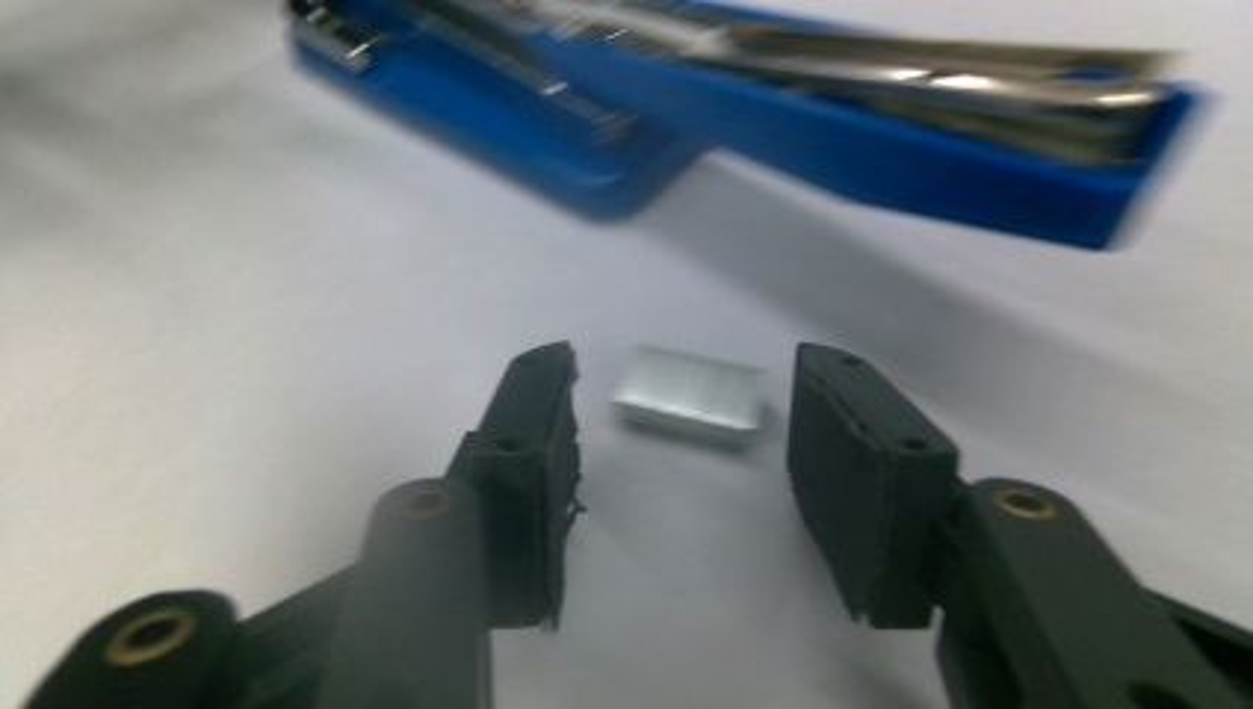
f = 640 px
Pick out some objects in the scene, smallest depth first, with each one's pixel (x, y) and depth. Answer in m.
1. silver metal block: [669, 391], 0.118 m
2. blue stapler: [592, 104], 0.137 m

